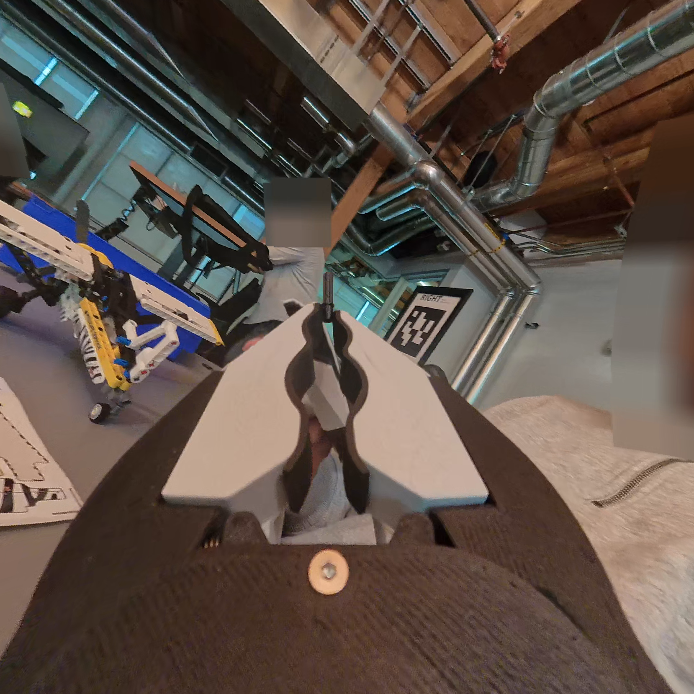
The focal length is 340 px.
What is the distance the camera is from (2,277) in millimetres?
419

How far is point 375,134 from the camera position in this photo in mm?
2731

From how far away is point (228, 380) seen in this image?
9.2cm

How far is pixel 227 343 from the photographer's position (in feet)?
7.202

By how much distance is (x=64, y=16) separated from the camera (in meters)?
3.963

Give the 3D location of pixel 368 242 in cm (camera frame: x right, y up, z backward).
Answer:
(27.1, 140.1, -448.3)

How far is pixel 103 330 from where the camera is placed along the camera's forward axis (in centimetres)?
27.5

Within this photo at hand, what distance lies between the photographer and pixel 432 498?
0.215ft

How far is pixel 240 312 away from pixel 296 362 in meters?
2.284

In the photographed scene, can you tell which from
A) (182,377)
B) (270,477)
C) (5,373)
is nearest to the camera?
(270,477)

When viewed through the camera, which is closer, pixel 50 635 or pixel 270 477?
pixel 50 635

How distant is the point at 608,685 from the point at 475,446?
3.9 centimetres

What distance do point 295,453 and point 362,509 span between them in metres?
0.022

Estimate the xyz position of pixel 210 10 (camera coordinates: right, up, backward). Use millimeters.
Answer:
(-1362, 3322, -3221)

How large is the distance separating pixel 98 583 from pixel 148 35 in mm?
5458

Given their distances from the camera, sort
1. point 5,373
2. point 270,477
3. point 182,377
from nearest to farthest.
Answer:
1. point 270,477
2. point 5,373
3. point 182,377

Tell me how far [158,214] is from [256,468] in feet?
7.030

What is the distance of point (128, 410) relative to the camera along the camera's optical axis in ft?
0.970

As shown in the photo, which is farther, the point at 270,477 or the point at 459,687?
the point at 270,477

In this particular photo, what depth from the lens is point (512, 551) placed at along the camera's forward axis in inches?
2.29

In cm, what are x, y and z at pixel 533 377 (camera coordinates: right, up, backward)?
(153.8, -24.8, -287.5)

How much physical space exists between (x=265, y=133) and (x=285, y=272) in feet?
10.624
